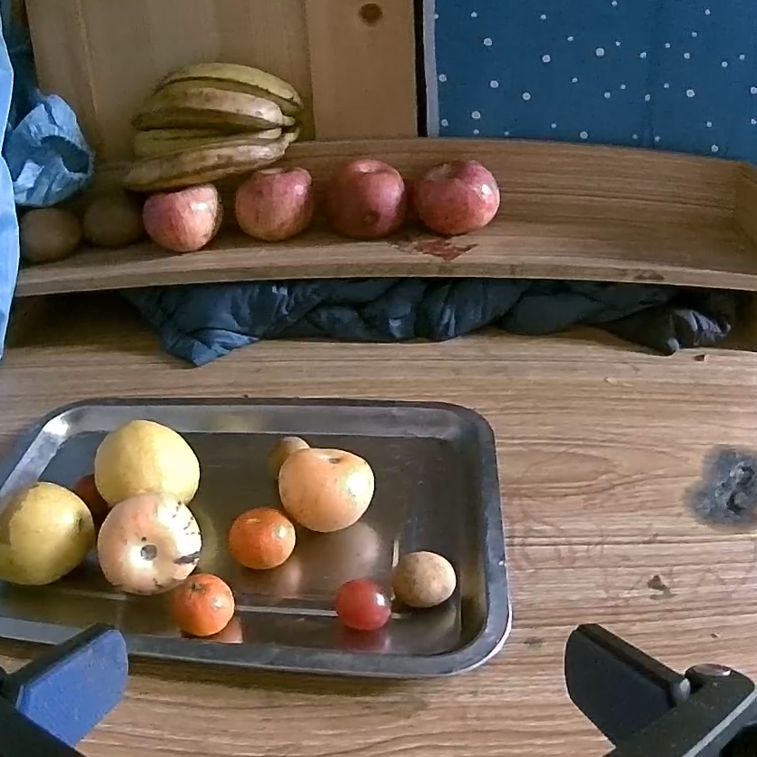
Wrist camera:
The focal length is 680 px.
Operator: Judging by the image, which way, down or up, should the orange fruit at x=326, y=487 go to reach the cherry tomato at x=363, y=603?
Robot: down
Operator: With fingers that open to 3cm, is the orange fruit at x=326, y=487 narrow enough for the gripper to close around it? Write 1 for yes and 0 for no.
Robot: 0
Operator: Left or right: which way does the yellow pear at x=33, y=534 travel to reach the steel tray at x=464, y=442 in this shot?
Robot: right
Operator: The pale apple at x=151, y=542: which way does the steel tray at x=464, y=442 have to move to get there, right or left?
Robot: left
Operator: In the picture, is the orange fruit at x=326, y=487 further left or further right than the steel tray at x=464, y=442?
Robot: left
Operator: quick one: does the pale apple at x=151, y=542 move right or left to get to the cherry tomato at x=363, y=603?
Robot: right
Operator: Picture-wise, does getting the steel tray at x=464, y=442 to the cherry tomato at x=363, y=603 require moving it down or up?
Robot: down
